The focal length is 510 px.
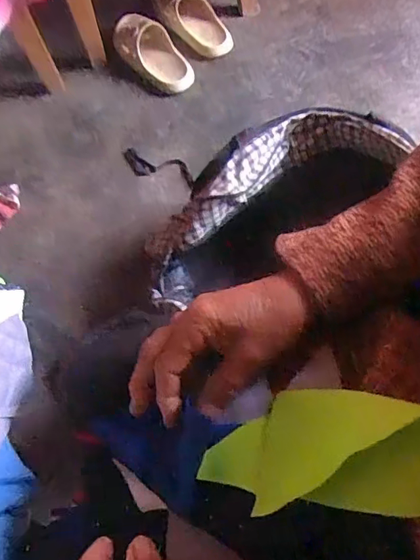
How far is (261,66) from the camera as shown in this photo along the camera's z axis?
99.0 cm

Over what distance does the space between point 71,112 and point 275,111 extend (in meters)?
0.410

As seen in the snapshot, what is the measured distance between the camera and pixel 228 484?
31.3 centimetres

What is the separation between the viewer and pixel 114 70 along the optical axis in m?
1.079

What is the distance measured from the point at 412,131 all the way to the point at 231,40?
417 millimetres

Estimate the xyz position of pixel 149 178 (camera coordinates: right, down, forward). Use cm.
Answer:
(-10.9, -18.9, 97.7)

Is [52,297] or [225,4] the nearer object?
[52,297]

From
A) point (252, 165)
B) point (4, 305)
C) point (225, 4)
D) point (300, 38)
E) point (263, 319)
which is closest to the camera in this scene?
point (263, 319)

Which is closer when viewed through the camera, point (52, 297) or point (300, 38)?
point (52, 297)

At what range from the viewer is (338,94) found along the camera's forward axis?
1.012 m

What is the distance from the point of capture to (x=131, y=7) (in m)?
1.135

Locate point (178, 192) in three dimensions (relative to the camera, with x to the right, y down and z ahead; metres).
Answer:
(-0.054, -0.159, 0.954)

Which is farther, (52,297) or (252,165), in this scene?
(52,297)

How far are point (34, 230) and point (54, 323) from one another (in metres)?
0.171

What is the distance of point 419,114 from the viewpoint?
963mm

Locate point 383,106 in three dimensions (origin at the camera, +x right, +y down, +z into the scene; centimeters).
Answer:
(34.2, -34.1, 97.8)

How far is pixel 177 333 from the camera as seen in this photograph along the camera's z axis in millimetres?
351

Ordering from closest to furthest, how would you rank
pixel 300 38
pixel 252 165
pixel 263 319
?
pixel 263 319 < pixel 252 165 < pixel 300 38

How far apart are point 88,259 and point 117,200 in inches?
4.85

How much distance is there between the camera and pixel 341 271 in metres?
0.337

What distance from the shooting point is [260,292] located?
346 mm

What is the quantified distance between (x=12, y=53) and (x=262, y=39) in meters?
0.497

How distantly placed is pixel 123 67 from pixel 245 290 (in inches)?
34.24
